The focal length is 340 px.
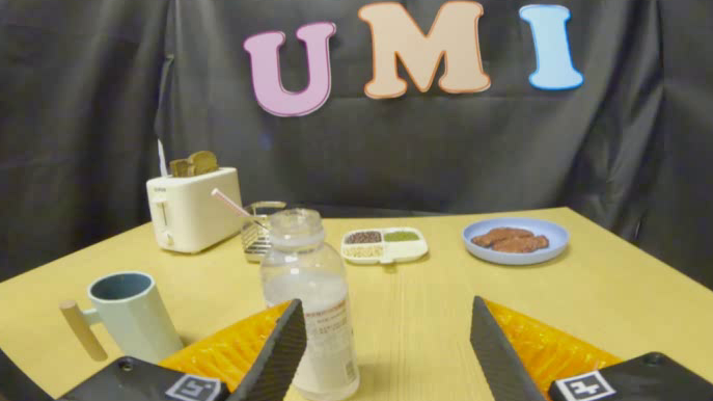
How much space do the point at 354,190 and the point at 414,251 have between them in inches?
16.89

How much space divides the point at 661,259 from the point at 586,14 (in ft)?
2.85

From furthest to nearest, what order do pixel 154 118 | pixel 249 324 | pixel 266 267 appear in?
1. pixel 154 118
2. pixel 266 267
3. pixel 249 324

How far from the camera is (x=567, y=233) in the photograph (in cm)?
51.1

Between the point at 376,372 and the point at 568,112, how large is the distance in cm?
85.2

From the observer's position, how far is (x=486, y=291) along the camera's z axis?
1.367 ft

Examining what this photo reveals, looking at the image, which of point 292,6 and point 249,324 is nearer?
point 249,324

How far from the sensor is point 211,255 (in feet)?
2.04

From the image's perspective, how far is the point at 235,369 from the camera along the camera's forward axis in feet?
0.30

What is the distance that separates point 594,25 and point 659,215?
67.8 cm

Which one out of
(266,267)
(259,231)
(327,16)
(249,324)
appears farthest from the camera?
(327,16)

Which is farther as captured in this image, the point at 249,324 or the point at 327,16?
the point at 327,16

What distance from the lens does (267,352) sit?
104mm

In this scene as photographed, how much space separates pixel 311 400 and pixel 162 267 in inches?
17.74

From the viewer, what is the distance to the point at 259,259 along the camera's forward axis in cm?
56.3

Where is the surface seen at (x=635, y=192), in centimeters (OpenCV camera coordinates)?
(80.0, -0.5, 74.3)

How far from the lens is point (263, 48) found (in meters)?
0.92

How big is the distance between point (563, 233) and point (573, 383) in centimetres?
55.8

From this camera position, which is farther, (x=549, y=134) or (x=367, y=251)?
(x=549, y=134)

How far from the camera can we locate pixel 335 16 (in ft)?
2.76

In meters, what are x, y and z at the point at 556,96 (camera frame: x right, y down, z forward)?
(0.536, -0.318, 0.762)

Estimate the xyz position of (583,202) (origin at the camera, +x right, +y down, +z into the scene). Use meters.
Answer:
(0.629, 0.018, 0.799)

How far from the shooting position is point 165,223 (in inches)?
23.46
